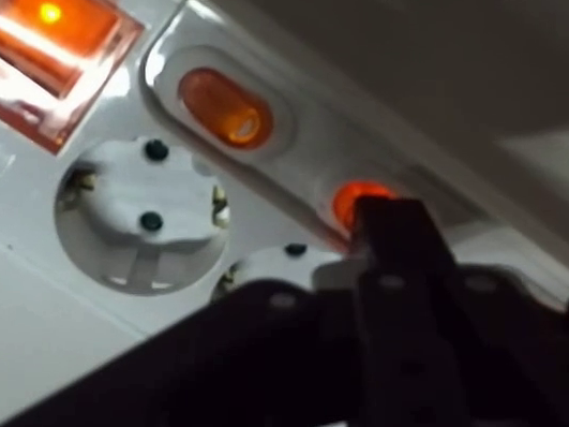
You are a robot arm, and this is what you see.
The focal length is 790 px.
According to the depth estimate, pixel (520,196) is 8.4 inches from the camera.
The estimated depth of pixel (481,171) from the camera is 8.3 inches.
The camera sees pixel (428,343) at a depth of 4.1 inches.
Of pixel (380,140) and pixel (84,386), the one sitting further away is pixel (380,140).
